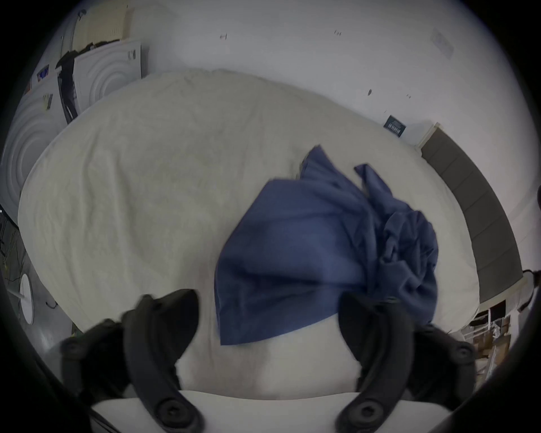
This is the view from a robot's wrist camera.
Input: Could you estimate how far point (x=260, y=351) is from the camera?
Output: Around 0.116 m
Input: For this image, determine the depth of point (x=166, y=222).
Output: Around 0.154 m
Input: I'd like the distance from the camera to point (x=325, y=274).
Output: Around 0.161 m
Input: If I drew a straight line from point (x=248, y=246) to point (x=188, y=166), how long would it be?
Output: Around 0.145 m
Input: Estimate the camera's range to point (x=238, y=198).
Output: Around 0.195 m
